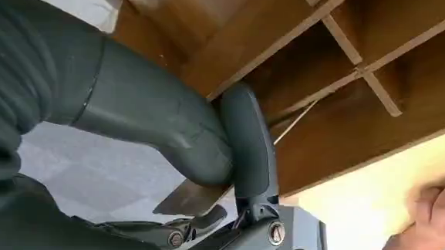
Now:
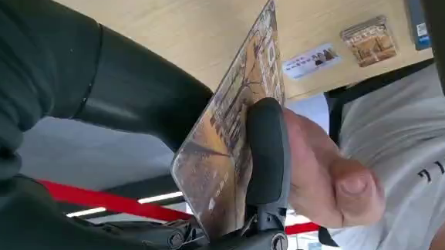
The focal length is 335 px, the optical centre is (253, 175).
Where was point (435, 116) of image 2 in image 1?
out of view
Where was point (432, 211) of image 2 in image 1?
out of view
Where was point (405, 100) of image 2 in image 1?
out of view
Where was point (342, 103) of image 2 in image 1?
out of view
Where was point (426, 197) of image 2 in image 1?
out of view
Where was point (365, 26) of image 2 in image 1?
out of view
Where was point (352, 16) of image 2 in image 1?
out of view
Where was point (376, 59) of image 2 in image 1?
out of view
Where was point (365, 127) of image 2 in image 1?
out of view
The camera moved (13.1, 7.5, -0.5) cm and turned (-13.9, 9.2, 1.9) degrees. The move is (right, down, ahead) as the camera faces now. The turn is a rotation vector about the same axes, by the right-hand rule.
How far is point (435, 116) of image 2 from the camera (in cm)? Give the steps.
Same point in image 1: out of view, so can't triangulate
Depth ≈ 73.2 cm
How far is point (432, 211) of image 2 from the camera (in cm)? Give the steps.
Same point in image 1: out of view, so can't triangulate
Depth ≈ 68.3 cm
